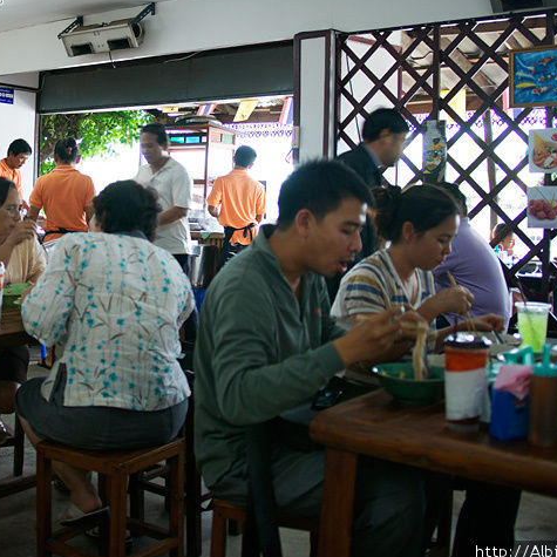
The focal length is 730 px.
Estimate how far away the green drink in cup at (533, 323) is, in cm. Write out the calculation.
Edges: (535, 301), (535, 352)
True size ≈ 14.0 cm
Size in pixels = 352 - 301 = 51 px
Distance from the camera = focal length · true size / size in pixels = 730 · 14.0 / 51 = 200.4 cm
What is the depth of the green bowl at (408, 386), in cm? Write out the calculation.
Edges: (374, 374), (444, 379)
True size ≈ 14.2 cm
Size in pixels = √((444 - 374)² + (379 - 374)²) = 70 px
Distance from the camera = focal length · true size / size in pixels = 730 · 14.2 / 70 = 148.1 cm
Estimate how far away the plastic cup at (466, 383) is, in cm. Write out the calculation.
Edges: (467, 332), (467, 424)
True size ≈ 16.8 cm
Size in pixels = 424 - 332 = 92 px
Distance from the camera = focal length · true size / size in pixels = 730 · 16.8 / 92 = 133.3 cm
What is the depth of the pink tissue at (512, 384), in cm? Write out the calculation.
Edges: (493, 381), (530, 381)
True size ≈ 6.4 cm
Size in pixels = 530 - 493 = 37 px
Distance from the camera = focal length · true size / size in pixels = 730 · 6.4 / 37 = 126.3 cm
